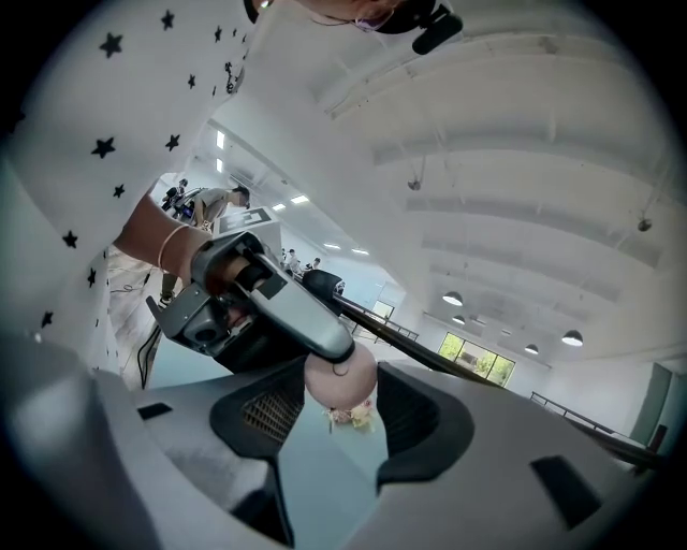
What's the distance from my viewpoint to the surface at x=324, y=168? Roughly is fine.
about 233cm
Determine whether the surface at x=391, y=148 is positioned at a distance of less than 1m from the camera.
no
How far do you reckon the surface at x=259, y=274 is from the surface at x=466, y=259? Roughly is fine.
about 508cm
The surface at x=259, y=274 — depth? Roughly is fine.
about 12cm
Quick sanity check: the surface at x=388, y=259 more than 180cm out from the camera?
yes
